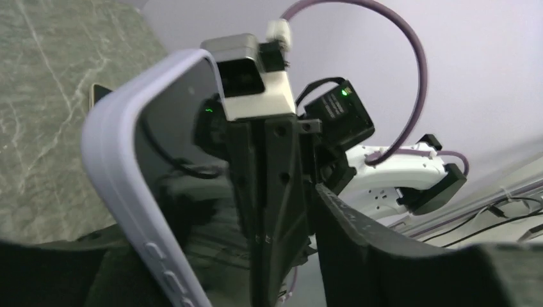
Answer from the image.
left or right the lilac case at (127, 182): Left.
